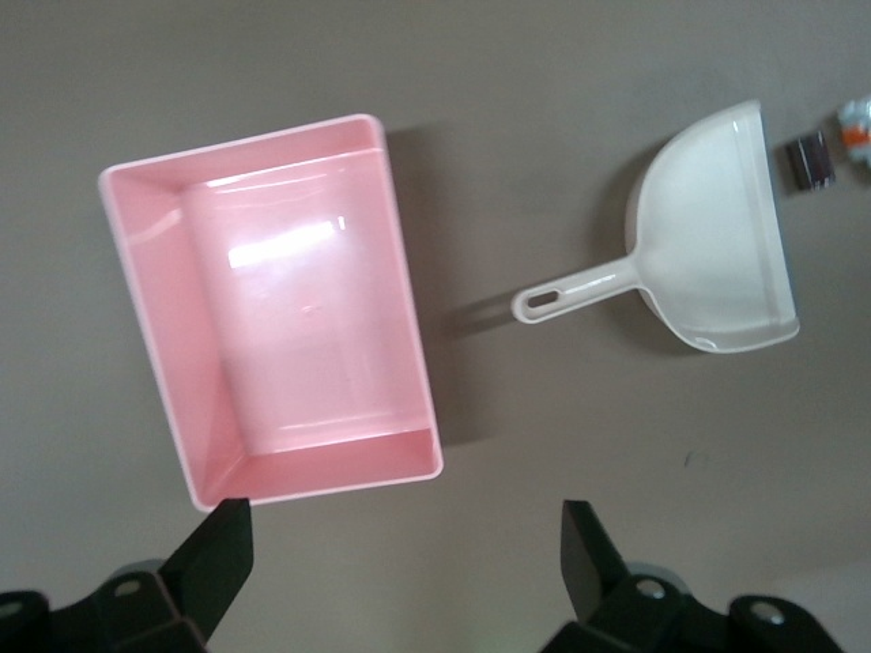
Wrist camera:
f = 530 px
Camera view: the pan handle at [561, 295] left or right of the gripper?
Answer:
Right.
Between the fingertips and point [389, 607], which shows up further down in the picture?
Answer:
Point [389, 607].
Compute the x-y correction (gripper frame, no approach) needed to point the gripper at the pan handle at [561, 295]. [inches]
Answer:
Right 4.8 inches / up 2.6 inches.
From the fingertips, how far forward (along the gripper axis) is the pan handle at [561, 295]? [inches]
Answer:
12.9 inches.
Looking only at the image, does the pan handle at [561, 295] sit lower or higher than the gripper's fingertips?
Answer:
Higher.
